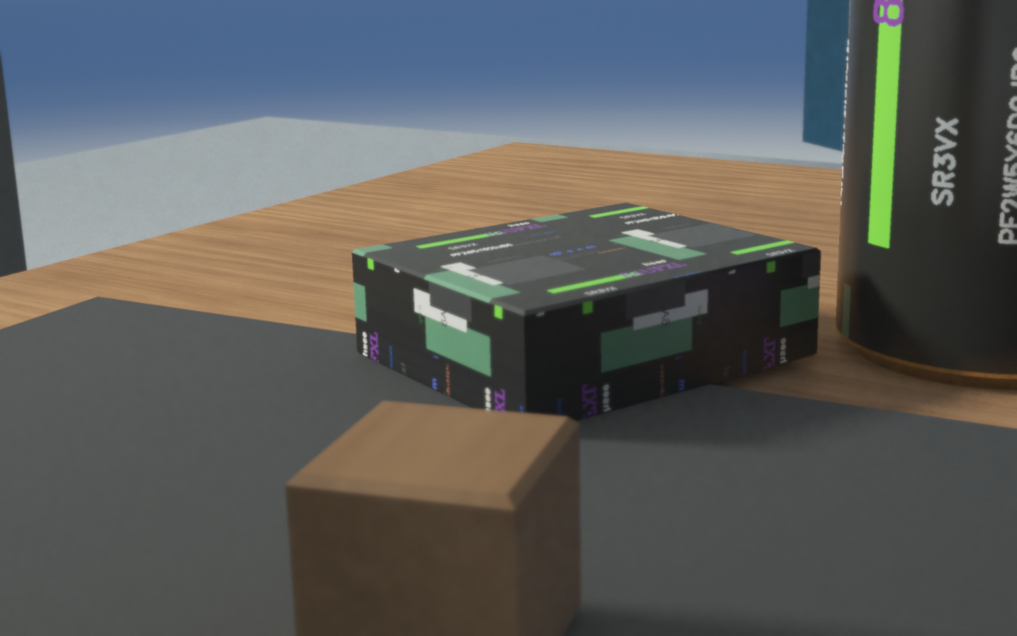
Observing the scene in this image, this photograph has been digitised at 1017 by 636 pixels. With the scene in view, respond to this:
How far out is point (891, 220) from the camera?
321mm

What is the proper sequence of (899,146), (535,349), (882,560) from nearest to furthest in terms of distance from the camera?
(882,560) → (535,349) → (899,146)

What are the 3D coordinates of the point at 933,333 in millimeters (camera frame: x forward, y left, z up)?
(319, -96, -4)

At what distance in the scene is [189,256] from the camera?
0.463 metres

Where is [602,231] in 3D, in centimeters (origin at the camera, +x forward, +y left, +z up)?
(35.2, -2.4, 2.2)

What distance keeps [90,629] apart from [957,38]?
0.210 metres

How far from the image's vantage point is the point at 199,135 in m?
5.896

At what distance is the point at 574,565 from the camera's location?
0.212 metres

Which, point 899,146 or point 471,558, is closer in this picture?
point 471,558

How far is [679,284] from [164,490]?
117 mm

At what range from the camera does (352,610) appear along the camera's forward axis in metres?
0.192

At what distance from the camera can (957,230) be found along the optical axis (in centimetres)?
31.0

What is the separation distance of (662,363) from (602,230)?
5.6 cm

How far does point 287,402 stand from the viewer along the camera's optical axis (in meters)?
0.315

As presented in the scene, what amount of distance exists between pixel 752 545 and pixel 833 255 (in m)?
0.221

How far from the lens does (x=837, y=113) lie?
203.07 inches

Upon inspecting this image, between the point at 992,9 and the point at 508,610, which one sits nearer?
the point at 508,610
